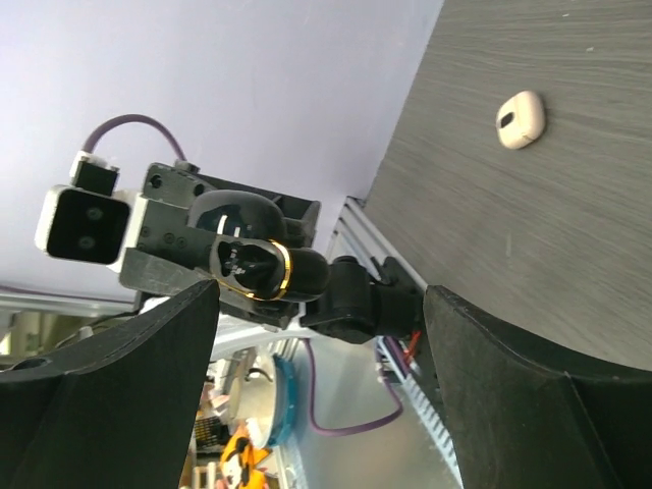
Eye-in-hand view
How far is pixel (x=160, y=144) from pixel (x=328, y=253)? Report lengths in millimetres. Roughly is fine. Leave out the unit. 361
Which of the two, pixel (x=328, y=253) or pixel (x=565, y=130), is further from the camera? pixel (x=328, y=253)
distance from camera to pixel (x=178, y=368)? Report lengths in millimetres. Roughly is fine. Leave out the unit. 109
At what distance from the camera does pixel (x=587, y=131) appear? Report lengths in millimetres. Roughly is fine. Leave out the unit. 337
